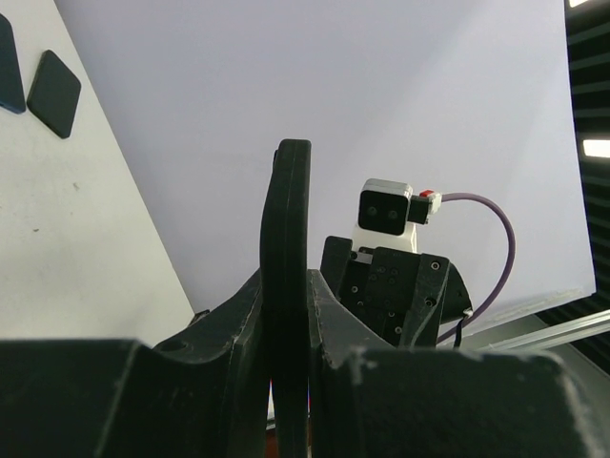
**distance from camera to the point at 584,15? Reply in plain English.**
The z-distance from the camera to the point at 584,15 is 208.2cm.

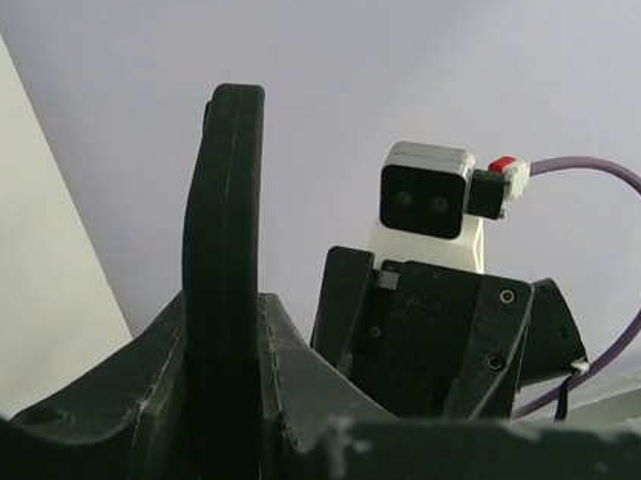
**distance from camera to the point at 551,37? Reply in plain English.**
The z-distance from the camera to the point at 551,37 is 77.7cm.

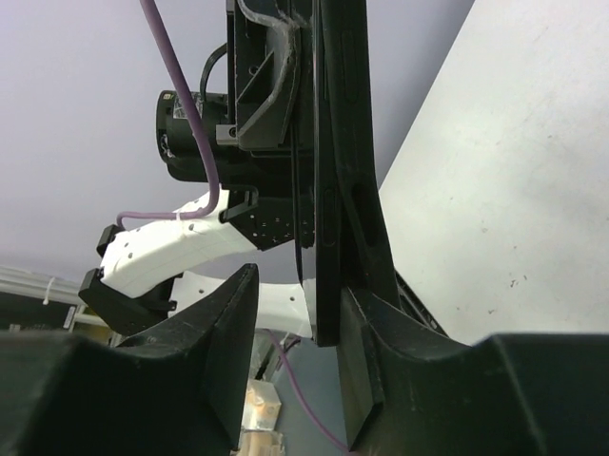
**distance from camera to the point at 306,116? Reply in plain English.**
The z-distance from the camera to the point at 306,116 is 13.7cm.

